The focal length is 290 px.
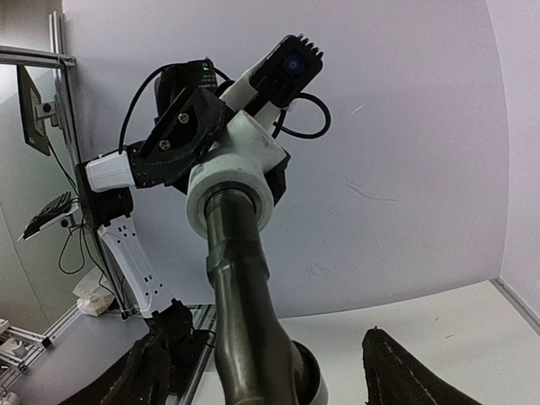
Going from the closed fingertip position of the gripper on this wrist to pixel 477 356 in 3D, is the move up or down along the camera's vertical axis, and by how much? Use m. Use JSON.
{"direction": "down", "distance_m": 0.237}

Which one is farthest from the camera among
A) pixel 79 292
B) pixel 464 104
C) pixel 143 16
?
pixel 79 292

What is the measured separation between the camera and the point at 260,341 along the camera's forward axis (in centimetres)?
6.7

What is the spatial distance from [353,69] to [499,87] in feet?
1.18

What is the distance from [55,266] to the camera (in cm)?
127.4

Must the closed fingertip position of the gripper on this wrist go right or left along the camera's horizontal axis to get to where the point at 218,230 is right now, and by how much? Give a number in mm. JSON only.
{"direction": "left", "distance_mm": 18}

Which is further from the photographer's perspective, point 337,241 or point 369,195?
point 337,241

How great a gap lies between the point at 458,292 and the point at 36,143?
3.607ft

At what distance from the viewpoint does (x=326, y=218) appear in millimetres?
617

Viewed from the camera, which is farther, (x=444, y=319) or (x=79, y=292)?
(x=79, y=292)

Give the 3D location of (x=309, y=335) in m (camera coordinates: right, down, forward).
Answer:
(0.101, 0.294, 0.596)

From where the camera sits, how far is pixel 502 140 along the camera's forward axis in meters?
0.51

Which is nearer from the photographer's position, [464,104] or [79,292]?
[464,104]

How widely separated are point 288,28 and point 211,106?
0.47 metres

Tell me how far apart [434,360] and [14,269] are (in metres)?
2.11

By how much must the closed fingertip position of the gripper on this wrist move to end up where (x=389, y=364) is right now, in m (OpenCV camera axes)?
(0.034, -0.005, -0.025)

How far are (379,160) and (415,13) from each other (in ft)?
1.10

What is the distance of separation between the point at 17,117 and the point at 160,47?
1.12 m

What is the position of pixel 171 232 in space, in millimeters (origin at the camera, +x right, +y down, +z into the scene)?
(-226, 72, 686)

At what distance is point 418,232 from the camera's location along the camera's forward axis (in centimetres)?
59.6

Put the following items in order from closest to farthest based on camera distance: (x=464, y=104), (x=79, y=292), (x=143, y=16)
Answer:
(x=464, y=104) → (x=143, y=16) → (x=79, y=292)

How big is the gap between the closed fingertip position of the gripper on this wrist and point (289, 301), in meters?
0.63

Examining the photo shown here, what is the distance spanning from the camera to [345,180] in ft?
1.93

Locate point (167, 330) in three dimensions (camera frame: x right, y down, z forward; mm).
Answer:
(-180, 238, 488)

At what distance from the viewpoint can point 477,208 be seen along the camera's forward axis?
55.9cm

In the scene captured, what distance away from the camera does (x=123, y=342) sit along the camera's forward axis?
633mm

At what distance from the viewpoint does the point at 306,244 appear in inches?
25.19
